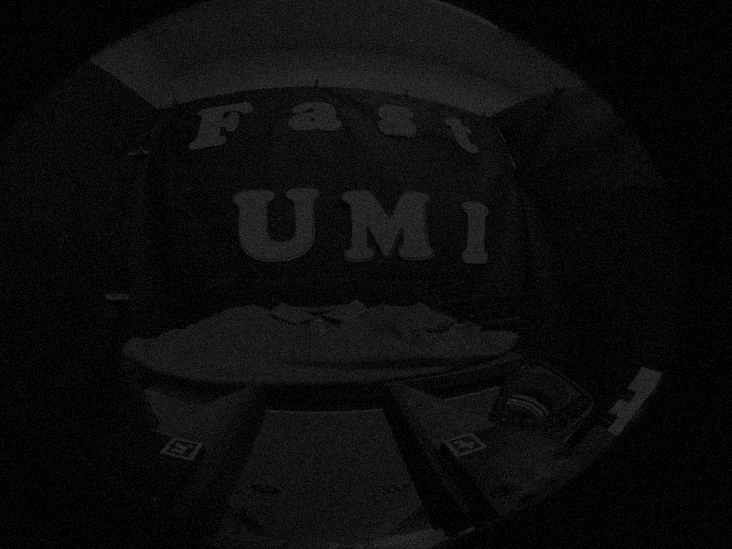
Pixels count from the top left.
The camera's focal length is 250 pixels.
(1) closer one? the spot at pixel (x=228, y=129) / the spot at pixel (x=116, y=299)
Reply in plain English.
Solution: That's the spot at pixel (x=116, y=299).
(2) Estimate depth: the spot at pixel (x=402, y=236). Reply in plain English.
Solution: About 963 millimeters from the camera.
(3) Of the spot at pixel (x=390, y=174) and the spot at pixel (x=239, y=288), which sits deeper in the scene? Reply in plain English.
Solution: The more distant is the spot at pixel (x=390, y=174).
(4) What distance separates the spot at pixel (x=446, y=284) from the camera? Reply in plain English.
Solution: The depth is 994 millimeters.
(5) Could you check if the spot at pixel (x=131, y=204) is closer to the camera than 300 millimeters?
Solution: nope
